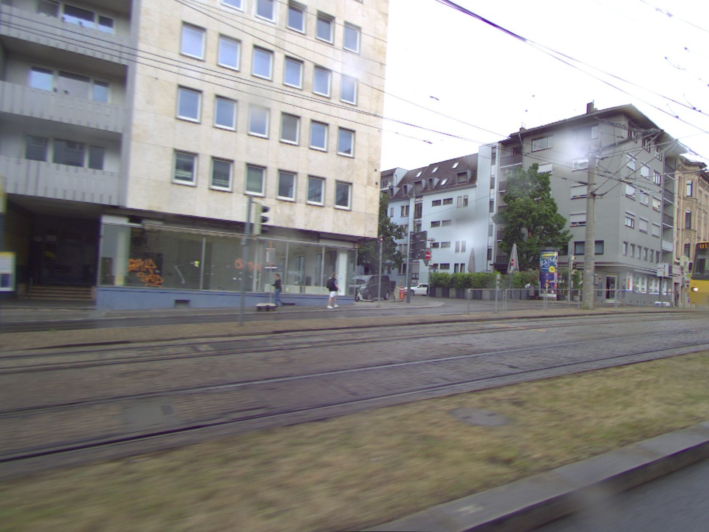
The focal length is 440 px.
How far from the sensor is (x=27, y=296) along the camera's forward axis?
20924 millimetres

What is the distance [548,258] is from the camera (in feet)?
114

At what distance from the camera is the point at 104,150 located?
19846 millimetres

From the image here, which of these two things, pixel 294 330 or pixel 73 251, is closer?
pixel 294 330

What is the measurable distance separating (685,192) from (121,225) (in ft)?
200

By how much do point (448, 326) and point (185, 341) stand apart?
20.9ft

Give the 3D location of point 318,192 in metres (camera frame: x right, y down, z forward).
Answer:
(-2.21, -4.46, 27.86)

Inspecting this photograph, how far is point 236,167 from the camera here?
68.6ft

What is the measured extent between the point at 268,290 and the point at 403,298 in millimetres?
11221

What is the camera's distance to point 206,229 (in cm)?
2092

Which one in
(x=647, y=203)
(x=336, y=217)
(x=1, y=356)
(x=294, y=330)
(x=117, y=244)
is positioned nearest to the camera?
(x=1, y=356)

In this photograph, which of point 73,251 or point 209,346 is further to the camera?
point 73,251

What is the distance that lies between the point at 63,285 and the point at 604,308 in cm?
2610

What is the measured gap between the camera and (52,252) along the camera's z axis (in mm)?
24777

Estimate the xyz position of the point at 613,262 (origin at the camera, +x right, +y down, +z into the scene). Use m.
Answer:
(23.77, -0.33, 38.57)

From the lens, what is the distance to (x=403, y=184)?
62.1 m

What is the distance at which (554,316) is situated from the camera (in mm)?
14246

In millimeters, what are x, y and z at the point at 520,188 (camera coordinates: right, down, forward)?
(15666, -7013, 40214)

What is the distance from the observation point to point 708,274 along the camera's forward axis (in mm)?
19647

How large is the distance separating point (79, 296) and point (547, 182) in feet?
135

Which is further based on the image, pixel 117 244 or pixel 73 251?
pixel 73 251

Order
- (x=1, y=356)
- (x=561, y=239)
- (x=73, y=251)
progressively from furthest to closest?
(x=561, y=239) > (x=73, y=251) > (x=1, y=356)

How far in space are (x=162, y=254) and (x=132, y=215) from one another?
21.4ft
